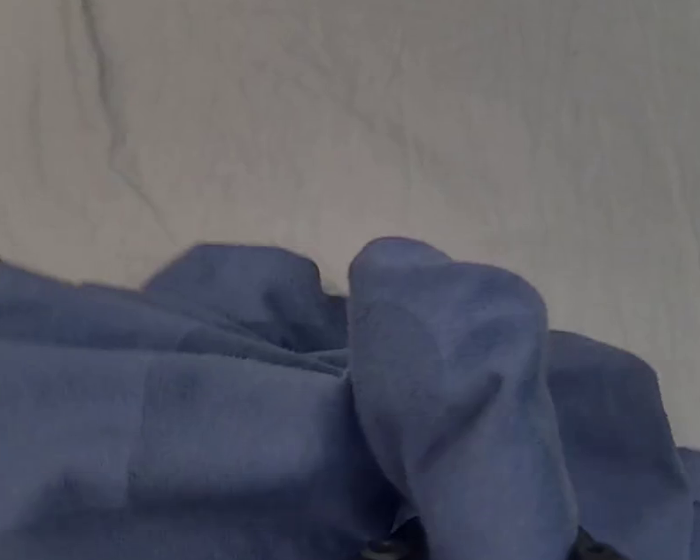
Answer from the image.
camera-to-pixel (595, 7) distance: 26.2 centimetres
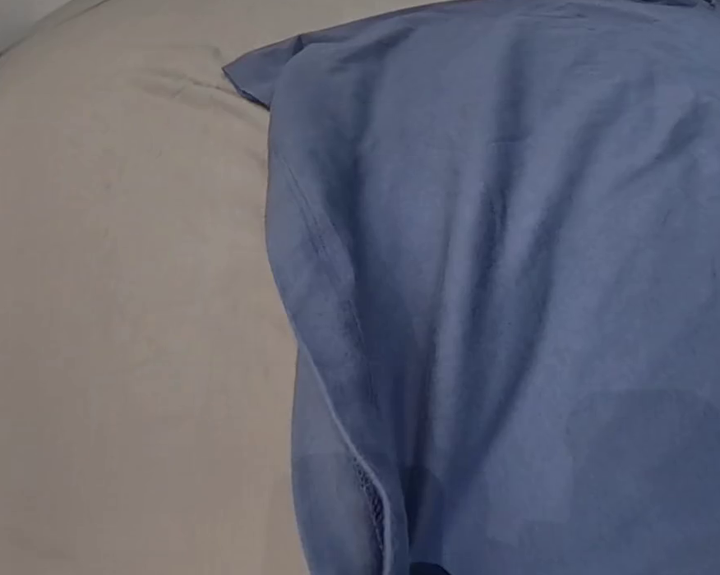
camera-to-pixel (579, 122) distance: 21.2 centimetres
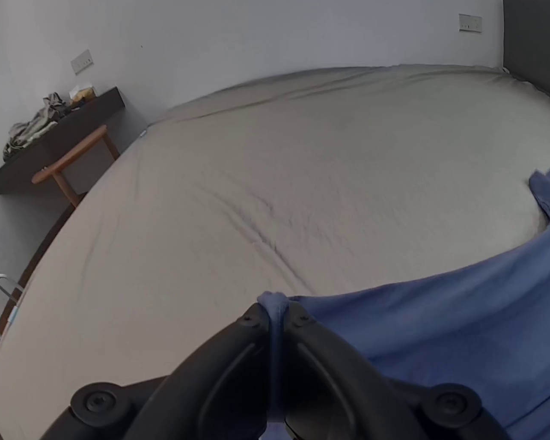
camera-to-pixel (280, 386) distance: 9.0 centimetres
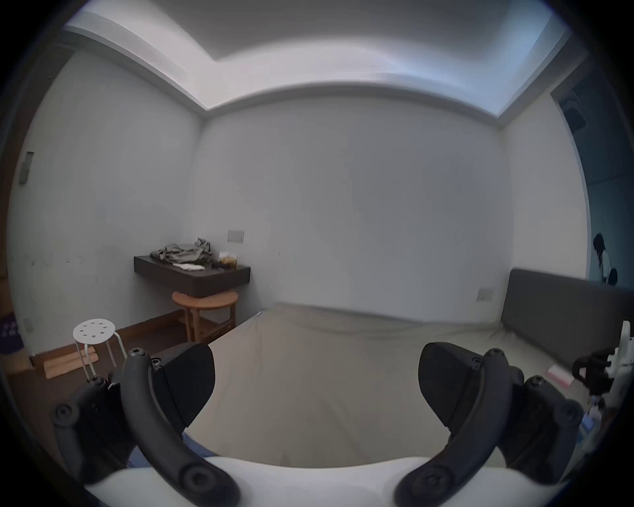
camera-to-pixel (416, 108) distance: 117.6 centimetres
